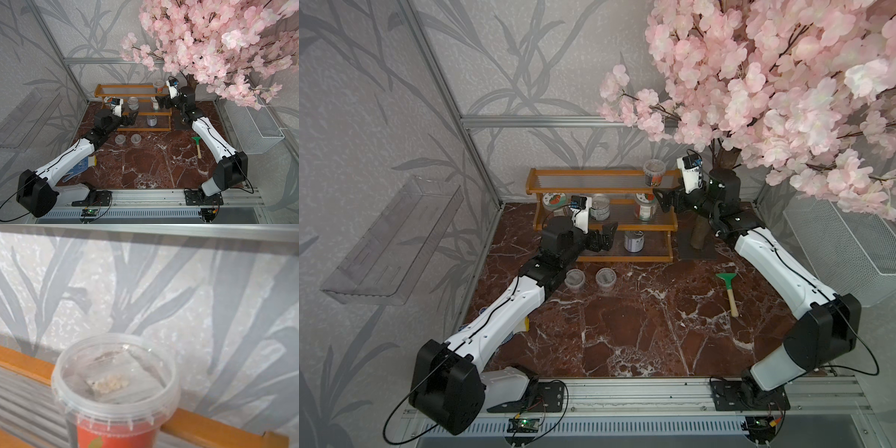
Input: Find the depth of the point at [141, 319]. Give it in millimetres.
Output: 448 millimetres or so.
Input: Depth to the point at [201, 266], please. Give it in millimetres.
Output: Somewhere near 398 millimetres.
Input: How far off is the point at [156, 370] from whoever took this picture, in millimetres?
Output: Roughly 178 millimetres.
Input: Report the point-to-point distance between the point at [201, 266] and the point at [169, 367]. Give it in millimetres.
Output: approx 239 millimetres
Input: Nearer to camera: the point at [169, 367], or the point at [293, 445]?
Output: That would be the point at [169, 367].
